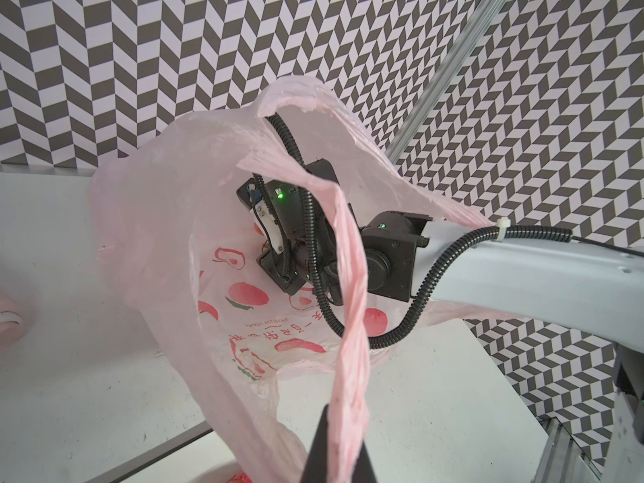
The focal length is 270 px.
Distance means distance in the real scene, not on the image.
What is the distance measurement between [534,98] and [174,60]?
0.661m

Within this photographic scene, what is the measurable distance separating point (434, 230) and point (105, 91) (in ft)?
1.450

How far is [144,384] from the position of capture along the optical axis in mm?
280

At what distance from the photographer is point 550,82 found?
1.783ft

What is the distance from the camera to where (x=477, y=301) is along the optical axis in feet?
0.672

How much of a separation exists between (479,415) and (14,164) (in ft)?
2.643

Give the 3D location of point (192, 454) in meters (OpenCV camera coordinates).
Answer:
(-0.131, 0.201, 0.259)

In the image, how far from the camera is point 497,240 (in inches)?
7.96

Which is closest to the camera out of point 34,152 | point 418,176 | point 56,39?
point 56,39

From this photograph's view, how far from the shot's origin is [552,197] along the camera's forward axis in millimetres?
559

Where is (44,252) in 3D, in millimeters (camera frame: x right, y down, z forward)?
(-323, 14, 319)

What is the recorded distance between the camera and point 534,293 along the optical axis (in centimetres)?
18.7

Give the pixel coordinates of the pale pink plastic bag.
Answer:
(166, 209)

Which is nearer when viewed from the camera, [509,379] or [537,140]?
[537,140]

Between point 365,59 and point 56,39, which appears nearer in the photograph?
point 56,39

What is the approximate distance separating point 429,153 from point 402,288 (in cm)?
60.5

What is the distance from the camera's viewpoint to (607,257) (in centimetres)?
17.3

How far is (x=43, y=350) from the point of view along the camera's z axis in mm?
262
